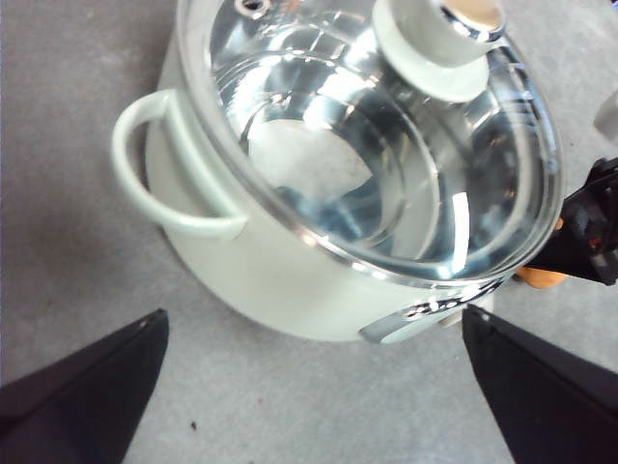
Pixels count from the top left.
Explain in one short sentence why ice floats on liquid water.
Ice floats because water expands as it freezes, making ice less dense than liquid water.
How distant is the spot at (50, 306) from the spot at (518, 66)? I need it in cm.
approximately 33.6 centimetres
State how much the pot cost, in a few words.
Can't tell from the photo.
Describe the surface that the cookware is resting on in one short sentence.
It is resting on a plain grey surface with a few small specks.
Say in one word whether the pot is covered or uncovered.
Covered
